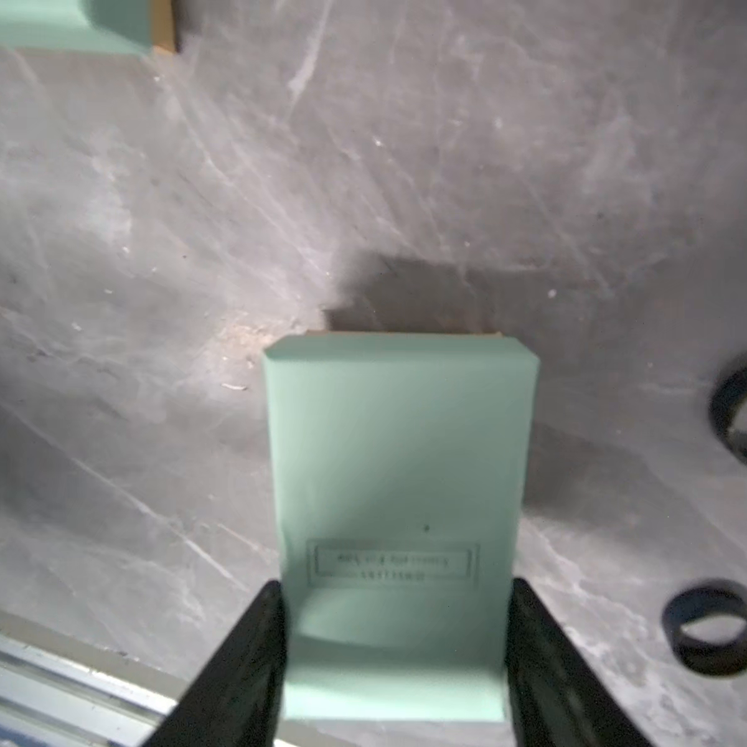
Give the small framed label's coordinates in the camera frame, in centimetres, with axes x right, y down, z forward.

(-0.8, 3.8, 8.8)

